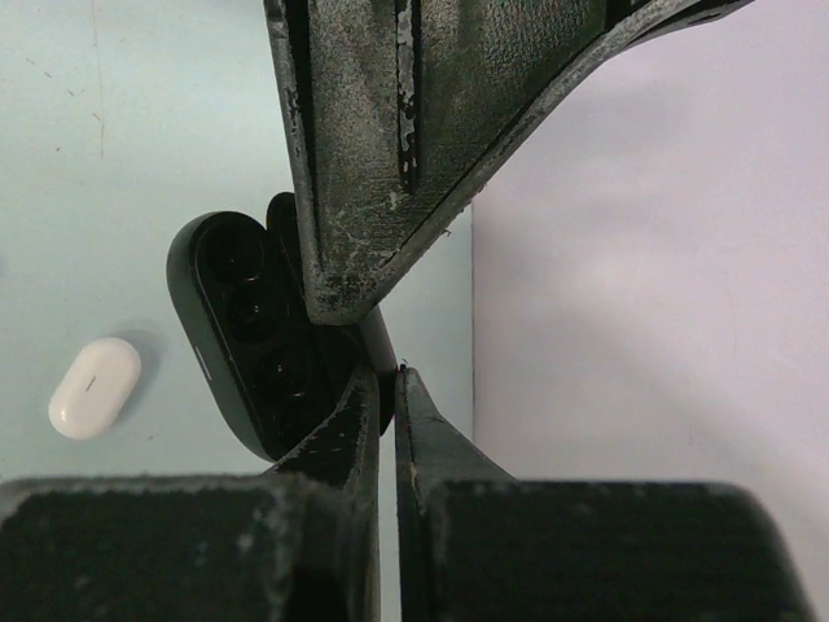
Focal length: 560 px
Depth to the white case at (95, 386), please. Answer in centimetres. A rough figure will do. 35 centimeters, roughly.
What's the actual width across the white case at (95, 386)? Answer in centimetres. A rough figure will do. Approximately 4 centimeters.
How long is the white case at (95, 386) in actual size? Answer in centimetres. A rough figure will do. 7 centimeters.
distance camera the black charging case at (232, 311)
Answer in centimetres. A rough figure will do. 13 centimeters or so.
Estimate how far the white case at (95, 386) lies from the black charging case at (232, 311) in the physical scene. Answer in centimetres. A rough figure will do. approx 27 centimeters
